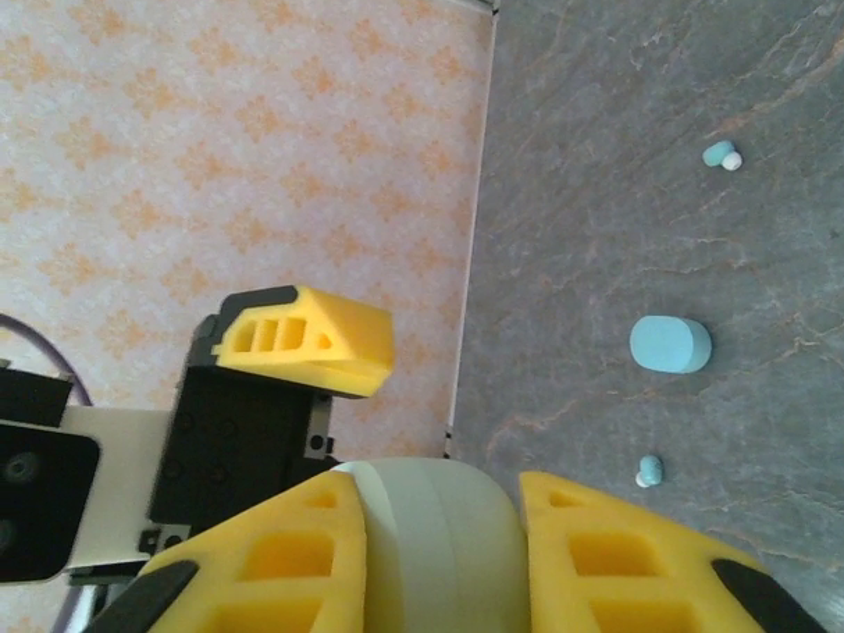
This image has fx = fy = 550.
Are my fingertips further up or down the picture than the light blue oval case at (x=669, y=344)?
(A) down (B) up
(A) down
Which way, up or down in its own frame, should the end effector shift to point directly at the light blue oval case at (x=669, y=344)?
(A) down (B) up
(A) down
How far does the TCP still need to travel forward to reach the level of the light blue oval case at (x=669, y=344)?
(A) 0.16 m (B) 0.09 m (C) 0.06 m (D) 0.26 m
(D) 0.26 m
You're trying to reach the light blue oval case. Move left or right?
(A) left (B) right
(B) right
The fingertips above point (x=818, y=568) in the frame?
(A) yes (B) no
(A) yes
